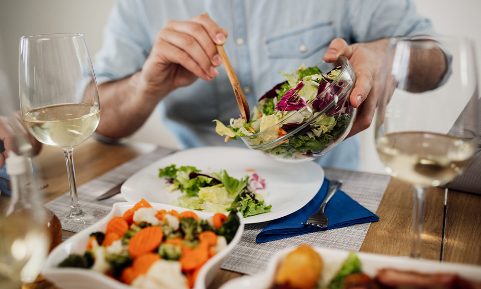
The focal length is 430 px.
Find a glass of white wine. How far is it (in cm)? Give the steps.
Location: (59, 98)
Endpoints: (49, 35), (81, 224)
Size in pixels = √((81 − 49)² + (224 − 35)²) = 192 px
Physical size ≈ 22.2 cm
Distance from the camera = focal length × physical size / size in pixels = 430 × 22.2 / 192 = 49.7 cm
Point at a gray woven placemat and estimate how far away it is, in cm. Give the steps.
Location: (327, 238)
Endpoints: (225, 269), (389, 179)
Size in pixels = √((389 − 225)² + (269 − 179)²) = 187 px
Physical size ≈ 22.1 cm
Distance from the camera = focal length × physical size / size in pixels = 430 × 22.1 / 187 = 50.8 cm
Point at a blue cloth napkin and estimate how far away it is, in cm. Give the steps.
Location: (332, 210)
Endpoints: (257, 235), (363, 206)
Size in pixels = √((363 − 257)² + (235 − 206)²) = 110 px
Physical size ≈ 13.7 cm
Distance from the camera = focal length × physical size / size in pixels = 430 × 13.7 / 110 = 53.6 cm
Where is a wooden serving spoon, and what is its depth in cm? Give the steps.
Location: (234, 83)
Endpoints: (206, 12), (248, 121)
Size in pixels = √((248 − 206)² + (121 − 12)²) = 117 px
Physical size ≈ 17.5 cm
Distance from the camera = focal length × physical size / size in pixels = 430 × 17.5 / 117 = 64.3 cm
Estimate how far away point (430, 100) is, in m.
0.367
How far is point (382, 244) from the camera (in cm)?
48.4
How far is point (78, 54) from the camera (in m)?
0.500
